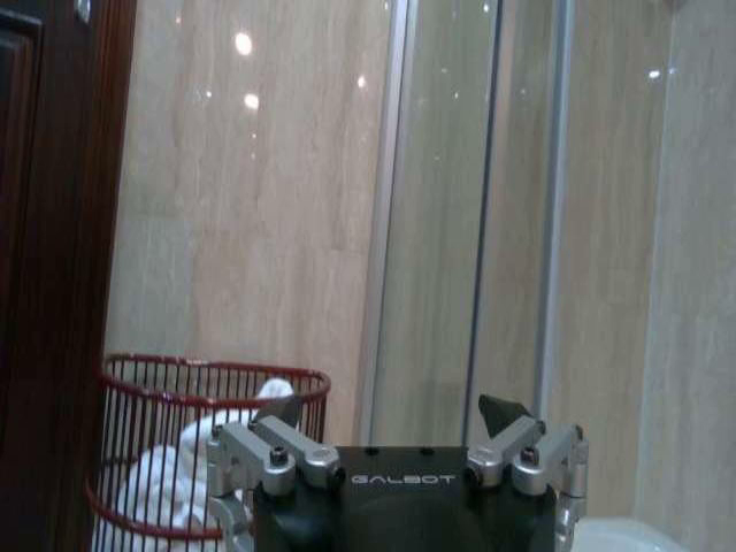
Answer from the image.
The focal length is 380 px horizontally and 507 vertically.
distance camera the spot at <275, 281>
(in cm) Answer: ~76 cm
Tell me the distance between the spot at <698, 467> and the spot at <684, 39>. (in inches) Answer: ~33 in
